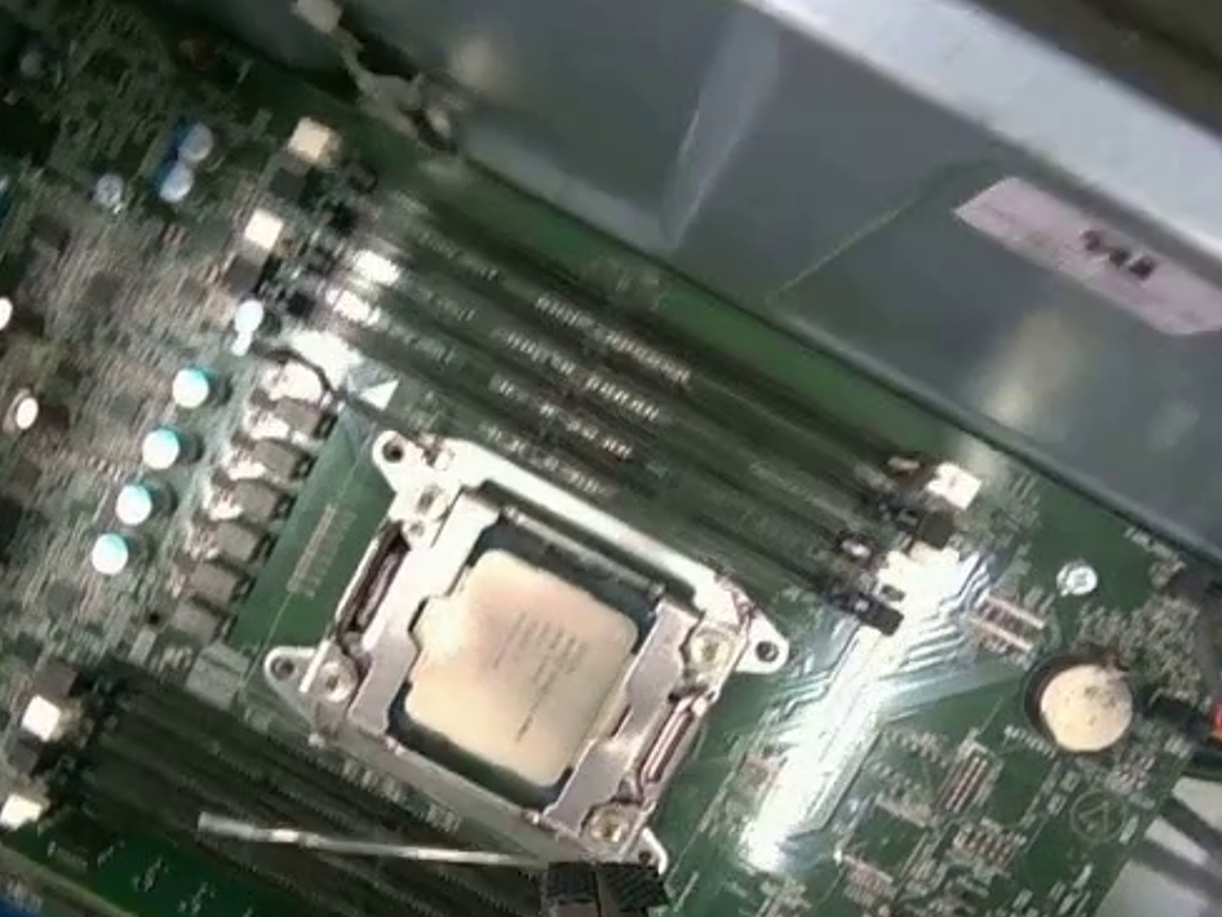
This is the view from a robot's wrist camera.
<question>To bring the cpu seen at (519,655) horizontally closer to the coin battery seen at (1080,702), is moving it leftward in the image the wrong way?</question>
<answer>yes</answer>
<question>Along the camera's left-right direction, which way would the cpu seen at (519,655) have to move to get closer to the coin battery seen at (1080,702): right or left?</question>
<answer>right</answer>
